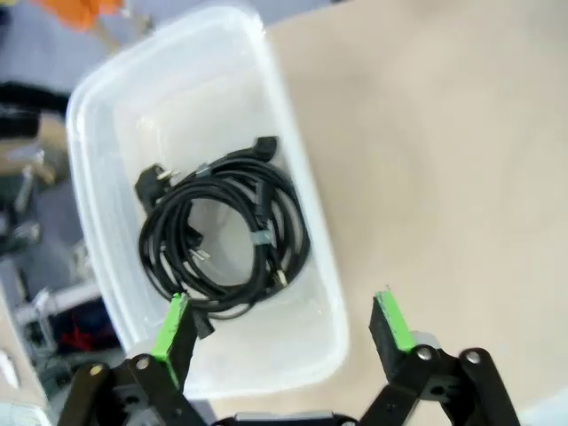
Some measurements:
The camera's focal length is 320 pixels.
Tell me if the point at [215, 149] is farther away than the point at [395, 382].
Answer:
Yes
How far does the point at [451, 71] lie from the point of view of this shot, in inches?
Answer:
11.8 inches
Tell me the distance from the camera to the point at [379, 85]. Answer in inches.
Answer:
12.5 inches
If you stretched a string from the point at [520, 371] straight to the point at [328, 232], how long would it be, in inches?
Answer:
13.0 inches
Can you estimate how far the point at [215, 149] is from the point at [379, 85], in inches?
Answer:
7.7 inches
